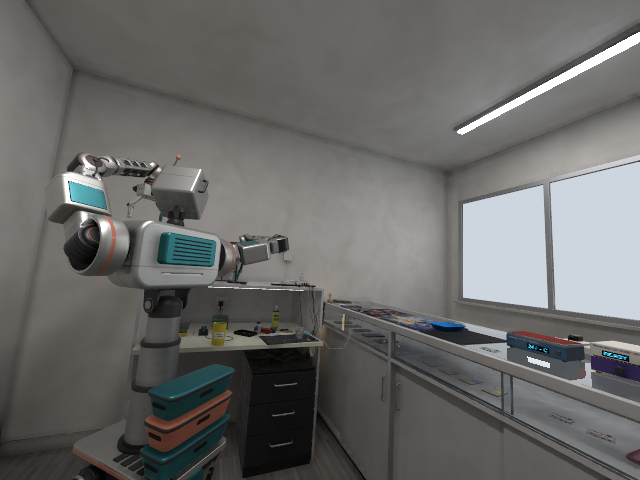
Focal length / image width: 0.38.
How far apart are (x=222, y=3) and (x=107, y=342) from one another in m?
2.252

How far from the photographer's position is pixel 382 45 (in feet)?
5.113

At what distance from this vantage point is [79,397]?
177.7 cm

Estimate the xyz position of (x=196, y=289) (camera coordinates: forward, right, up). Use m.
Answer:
(2.094, -0.984, -0.395)

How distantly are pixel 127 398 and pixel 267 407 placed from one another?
0.763 metres

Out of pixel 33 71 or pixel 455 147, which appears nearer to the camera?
pixel 33 71

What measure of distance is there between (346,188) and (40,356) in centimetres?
266.5

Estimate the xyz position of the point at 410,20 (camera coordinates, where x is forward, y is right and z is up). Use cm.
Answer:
(139.6, 48.1, 116.6)

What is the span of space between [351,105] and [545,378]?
6.762ft

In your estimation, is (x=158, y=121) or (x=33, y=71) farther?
(x=158, y=121)

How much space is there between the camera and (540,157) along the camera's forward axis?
2.352 metres

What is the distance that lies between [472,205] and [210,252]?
283.9cm

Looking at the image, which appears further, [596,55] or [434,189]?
[434,189]

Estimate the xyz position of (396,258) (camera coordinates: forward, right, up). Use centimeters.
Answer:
(288.2, 83.9, -20.3)

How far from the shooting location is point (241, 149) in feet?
7.677

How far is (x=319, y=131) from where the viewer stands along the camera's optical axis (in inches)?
100.67

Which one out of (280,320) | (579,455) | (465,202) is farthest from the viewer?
(465,202)

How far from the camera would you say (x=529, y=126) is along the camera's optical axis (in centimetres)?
225.5

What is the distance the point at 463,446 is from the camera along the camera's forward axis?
3.429 ft

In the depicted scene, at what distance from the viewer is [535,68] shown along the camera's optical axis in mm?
1651

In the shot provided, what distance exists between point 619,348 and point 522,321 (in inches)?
71.26

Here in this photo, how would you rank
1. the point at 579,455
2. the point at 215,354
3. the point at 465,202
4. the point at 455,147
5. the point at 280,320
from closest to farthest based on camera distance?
the point at 579,455, the point at 215,354, the point at 280,320, the point at 455,147, the point at 465,202

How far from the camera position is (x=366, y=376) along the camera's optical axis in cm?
166.7
